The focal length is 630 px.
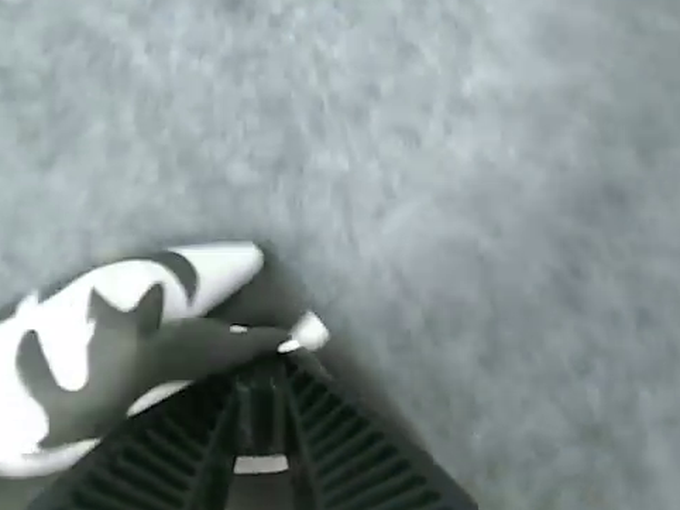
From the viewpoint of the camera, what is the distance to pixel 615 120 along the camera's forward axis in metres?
0.129

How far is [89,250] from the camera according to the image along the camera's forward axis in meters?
0.118

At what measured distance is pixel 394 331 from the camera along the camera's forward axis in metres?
0.130

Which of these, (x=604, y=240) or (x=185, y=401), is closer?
(x=185, y=401)

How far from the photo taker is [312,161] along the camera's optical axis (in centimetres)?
12.2

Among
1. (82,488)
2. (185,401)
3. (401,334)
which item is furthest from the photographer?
(401,334)

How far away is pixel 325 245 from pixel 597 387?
0.221ft

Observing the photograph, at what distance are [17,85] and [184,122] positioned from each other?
0.097 ft

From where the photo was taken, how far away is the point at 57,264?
117 millimetres

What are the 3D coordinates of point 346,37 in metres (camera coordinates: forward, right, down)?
(0.119, 0.001, -0.040)

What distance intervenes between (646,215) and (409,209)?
50 millimetres

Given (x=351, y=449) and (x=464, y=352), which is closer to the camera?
(x=351, y=449)

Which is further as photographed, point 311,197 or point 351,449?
point 311,197

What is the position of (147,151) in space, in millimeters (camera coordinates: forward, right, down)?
(117, -36, -19)

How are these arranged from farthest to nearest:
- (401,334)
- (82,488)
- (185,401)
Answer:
(401,334) > (185,401) > (82,488)

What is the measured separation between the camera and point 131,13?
0.370ft

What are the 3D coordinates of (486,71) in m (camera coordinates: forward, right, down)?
(0.124, 0.028, -0.035)

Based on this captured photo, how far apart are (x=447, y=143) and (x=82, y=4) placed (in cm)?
7.1

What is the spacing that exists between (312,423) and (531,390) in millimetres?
55

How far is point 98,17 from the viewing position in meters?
0.112

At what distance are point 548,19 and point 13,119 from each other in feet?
0.331

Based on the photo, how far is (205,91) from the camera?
11.7cm

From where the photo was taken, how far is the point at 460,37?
0.122 meters
